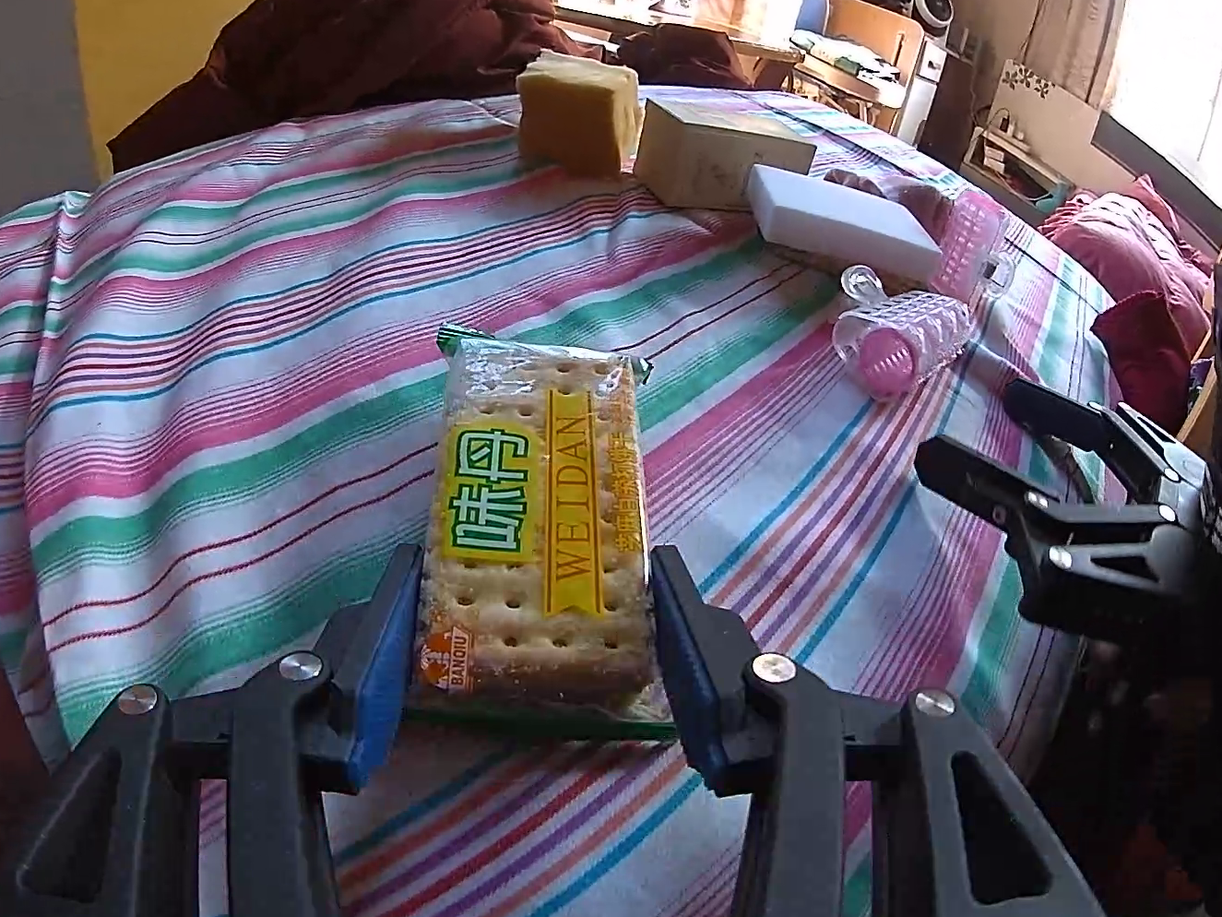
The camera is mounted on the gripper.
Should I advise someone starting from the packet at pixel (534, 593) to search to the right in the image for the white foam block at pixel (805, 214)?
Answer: yes
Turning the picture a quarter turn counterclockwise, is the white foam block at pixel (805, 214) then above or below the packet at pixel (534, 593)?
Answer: above
